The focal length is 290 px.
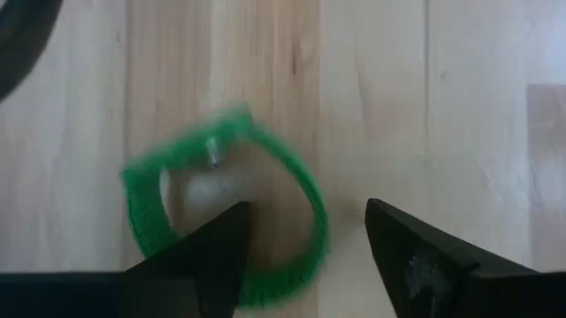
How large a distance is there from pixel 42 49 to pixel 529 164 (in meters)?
0.200

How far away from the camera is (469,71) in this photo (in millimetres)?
117

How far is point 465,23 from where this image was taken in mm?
117

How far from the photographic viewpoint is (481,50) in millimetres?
117

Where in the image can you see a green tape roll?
(225, 208)

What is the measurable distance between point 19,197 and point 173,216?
0.059m

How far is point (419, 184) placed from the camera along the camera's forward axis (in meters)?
0.114

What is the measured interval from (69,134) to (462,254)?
5.32 inches

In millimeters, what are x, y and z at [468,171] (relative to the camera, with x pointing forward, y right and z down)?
(115, 74, 4)

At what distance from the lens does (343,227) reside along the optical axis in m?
0.112

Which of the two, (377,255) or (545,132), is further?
(545,132)

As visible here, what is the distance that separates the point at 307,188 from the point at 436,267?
0.055 m

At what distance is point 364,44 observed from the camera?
0.378 feet

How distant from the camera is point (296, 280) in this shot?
11.0 centimetres

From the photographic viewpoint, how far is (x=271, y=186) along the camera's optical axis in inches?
4.33

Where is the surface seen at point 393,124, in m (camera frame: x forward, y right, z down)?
(0.115, 0.044, -0.015)
